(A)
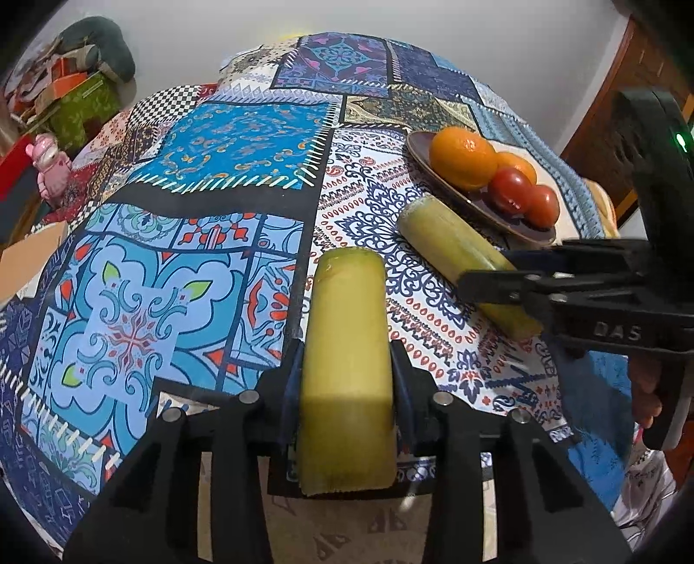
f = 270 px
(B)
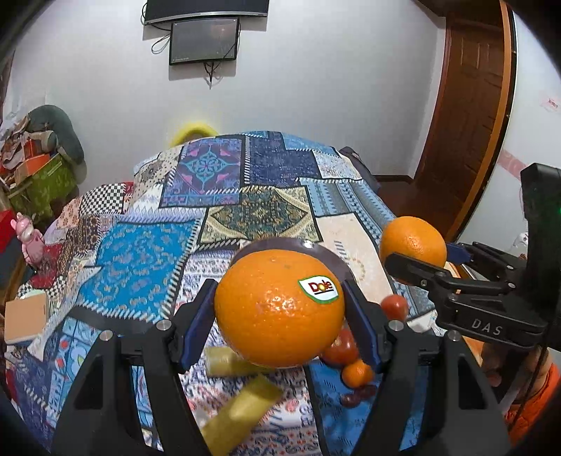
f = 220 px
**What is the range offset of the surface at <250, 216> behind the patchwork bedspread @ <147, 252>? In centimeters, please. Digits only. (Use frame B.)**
11.7

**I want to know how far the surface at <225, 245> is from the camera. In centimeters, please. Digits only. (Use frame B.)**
36.4

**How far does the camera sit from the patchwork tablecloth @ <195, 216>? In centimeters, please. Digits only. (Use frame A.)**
16.4

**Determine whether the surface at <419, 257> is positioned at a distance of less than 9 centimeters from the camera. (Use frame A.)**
no

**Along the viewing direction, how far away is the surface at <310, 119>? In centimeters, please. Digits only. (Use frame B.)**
141.7

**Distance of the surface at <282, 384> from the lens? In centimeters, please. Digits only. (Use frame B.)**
19.1

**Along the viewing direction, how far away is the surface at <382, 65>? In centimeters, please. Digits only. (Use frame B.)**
122.2

